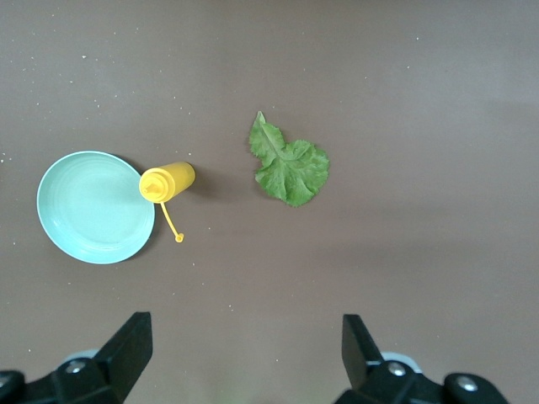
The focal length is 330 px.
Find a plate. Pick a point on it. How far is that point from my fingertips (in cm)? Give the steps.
Where the fingertips would meet: pixel (250, 322), depth ≈ 16.4 cm
Plate: pixel (94, 212), depth ≈ 57.2 cm
Ahead = object depth − fingertip depth = 57.2 − 16.4 = 40.8 cm
Right of the fingertips ≈ -30.2 cm
Down from the fingertips ≈ -4.4 cm
Distance = √(ahead² + right² + down²) = √(40.8² + (-30.2)² + (-4.4)²) = 51.0 cm
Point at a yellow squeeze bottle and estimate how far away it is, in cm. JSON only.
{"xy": [162, 183], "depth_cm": 42.0}
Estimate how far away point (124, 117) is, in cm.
54.6
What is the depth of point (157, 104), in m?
0.543
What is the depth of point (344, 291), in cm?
62.1
